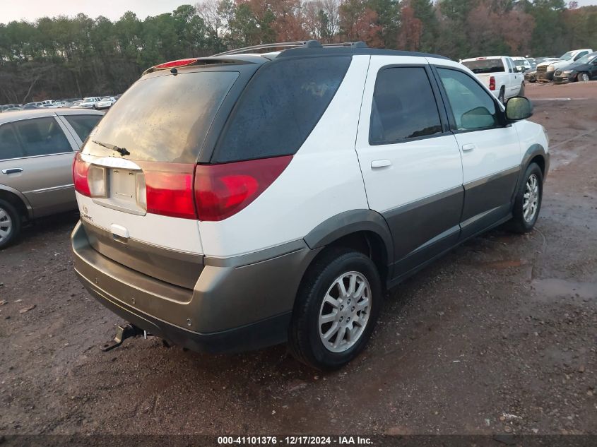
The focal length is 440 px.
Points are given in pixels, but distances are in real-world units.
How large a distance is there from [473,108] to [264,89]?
237cm

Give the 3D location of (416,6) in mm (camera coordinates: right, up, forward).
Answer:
(19487, 35824, 73438)

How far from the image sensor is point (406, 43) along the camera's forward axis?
233 feet

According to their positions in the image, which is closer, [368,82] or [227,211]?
[227,211]

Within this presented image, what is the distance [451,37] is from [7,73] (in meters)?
73.8

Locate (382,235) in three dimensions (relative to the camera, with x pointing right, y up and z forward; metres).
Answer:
(0.55, -0.08, 2.88)

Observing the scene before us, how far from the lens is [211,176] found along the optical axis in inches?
82.4

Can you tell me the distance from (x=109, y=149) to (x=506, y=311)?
3.03 m

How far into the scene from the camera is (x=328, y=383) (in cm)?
272

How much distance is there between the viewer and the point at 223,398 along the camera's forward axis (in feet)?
8.68

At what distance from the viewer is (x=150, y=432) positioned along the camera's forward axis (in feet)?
7.89

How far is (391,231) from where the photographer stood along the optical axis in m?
2.97

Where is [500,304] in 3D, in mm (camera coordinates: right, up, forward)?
(1586, -638, 3490)

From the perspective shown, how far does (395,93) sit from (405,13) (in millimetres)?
75470

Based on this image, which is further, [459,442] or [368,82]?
[368,82]

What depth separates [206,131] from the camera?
2189 mm

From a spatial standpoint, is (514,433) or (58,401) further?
(58,401)

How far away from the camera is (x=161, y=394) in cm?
271

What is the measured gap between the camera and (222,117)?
2201 mm

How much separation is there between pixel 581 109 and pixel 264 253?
50.8 feet

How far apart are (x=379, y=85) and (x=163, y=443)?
2509 mm
